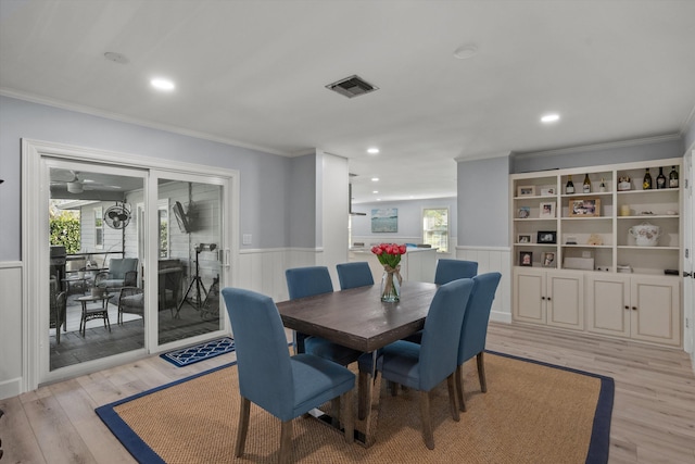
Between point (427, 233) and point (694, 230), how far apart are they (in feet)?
27.5

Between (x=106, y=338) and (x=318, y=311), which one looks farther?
(x=106, y=338)

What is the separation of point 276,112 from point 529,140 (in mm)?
3008

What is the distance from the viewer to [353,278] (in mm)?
3689

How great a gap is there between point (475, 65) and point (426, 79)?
355 mm

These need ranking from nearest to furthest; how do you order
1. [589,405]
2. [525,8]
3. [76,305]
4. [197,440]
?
[525,8]
[197,440]
[589,405]
[76,305]

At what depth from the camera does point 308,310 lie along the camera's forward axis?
99.0 inches

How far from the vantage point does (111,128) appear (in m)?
3.34

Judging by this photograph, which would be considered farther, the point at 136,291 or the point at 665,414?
the point at 136,291

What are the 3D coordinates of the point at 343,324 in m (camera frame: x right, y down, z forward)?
(-0.02, 0.55, 2.15)

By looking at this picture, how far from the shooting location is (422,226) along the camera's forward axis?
11672 millimetres

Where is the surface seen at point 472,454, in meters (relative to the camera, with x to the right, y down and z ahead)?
(0.72, 1.28, 2.08)

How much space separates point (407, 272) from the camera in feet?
21.0

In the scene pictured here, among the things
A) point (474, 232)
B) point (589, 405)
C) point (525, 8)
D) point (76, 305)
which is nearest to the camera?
point (525, 8)

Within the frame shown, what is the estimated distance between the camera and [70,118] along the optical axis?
309 centimetres

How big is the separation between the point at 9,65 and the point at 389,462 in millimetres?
3421

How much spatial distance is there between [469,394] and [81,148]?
3.84 meters

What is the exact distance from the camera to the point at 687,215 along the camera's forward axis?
145 inches

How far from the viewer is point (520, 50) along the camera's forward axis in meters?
2.17

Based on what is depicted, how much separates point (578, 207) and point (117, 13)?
16.6 feet

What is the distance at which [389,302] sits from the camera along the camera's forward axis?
9.11ft

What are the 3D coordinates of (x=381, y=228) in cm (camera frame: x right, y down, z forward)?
(119, -11, 1259)
